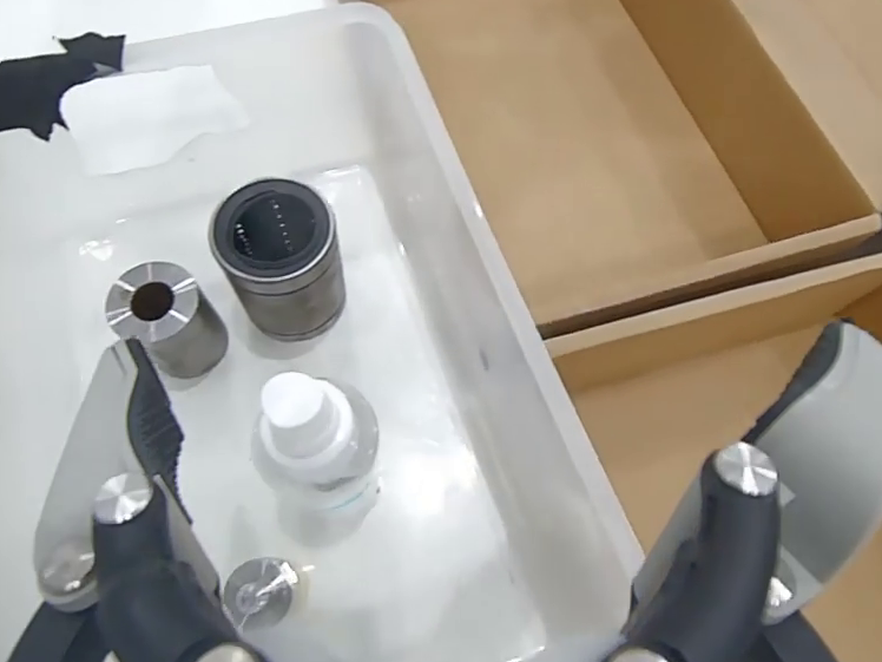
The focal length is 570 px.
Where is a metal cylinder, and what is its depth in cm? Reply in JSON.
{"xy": [271, 236], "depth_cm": 25.7}
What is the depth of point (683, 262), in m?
0.32
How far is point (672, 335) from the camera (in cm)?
25.0
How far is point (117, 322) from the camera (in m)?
0.23
